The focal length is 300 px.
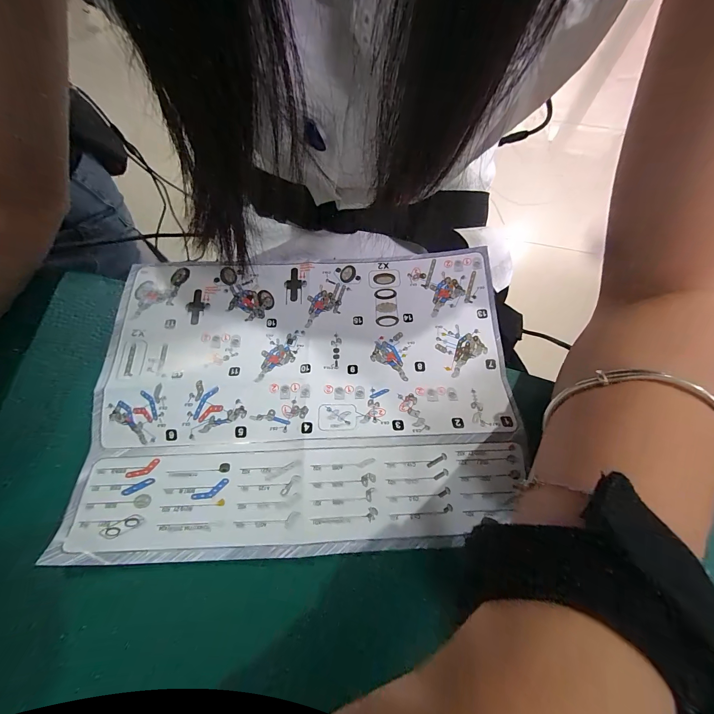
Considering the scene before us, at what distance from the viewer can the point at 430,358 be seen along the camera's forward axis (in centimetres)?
17.9

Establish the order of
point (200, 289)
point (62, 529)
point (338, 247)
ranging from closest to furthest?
point (62, 529), point (200, 289), point (338, 247)

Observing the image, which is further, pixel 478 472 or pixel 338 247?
pixel 338 247

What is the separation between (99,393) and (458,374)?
0.201m

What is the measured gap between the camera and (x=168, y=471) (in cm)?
15.4

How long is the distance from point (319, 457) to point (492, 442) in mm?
90

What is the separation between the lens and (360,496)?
0.150 meters

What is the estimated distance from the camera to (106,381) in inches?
6.64

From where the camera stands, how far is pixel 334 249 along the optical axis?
0.272 metres

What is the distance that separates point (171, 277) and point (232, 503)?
14.3 centimetres

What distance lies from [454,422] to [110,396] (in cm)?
18.8

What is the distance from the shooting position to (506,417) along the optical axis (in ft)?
0.534

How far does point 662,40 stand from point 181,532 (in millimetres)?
308

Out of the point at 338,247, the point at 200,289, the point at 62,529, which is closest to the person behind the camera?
the point at 62,529

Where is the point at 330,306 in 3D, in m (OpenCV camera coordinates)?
(-0.017, -0.032, 0.194)

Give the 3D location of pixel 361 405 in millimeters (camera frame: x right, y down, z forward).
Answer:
(2, 27, 167)

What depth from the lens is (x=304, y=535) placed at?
141 mm

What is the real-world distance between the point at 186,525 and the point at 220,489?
0.067 feet

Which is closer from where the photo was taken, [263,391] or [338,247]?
[263,391]

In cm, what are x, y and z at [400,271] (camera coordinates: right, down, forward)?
(2.9, -5.7, 19.9)

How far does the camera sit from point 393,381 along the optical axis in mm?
174

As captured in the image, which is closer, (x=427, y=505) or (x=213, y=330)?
(x=427, y=505)

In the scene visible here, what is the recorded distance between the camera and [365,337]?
187 millimetres
